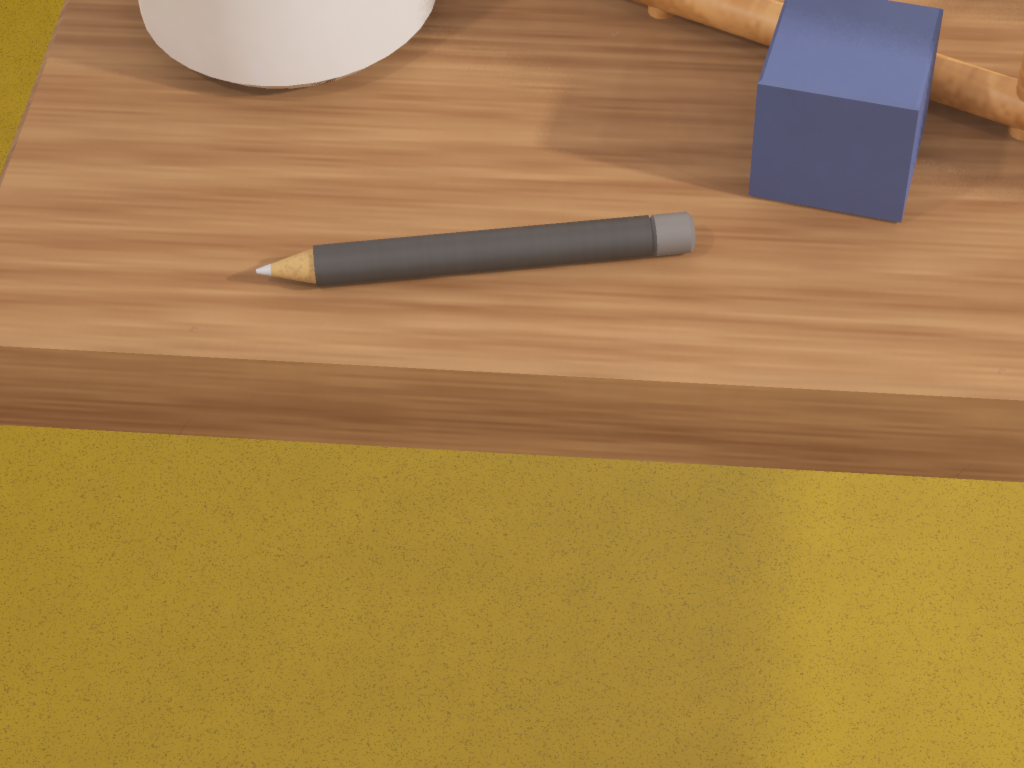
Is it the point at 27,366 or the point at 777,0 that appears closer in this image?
the point at 27,366

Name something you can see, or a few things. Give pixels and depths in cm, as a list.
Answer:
- pen (489,250): 43.8 cm

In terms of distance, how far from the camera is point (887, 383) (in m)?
0.422

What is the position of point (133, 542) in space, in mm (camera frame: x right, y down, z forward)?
(-261, 109, 1442)

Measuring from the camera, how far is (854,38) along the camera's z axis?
0.440 metres

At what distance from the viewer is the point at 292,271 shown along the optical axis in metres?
0.438

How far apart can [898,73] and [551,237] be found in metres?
0.079

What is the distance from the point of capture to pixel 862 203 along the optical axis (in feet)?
1.473

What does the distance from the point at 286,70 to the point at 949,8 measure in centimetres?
15.8

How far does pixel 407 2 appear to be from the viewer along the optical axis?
0.479m

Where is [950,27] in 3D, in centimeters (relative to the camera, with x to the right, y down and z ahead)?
(10.3, -8.4, 49.3)

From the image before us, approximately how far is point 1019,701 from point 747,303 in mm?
969

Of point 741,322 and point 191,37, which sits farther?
point 191,37

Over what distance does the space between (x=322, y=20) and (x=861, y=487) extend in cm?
104.3

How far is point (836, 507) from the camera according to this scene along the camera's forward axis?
144.6cm

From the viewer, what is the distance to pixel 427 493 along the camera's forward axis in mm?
1464

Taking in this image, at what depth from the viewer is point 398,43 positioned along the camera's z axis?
0.484m

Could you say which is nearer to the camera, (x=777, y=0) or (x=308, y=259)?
(x=308, y=259)
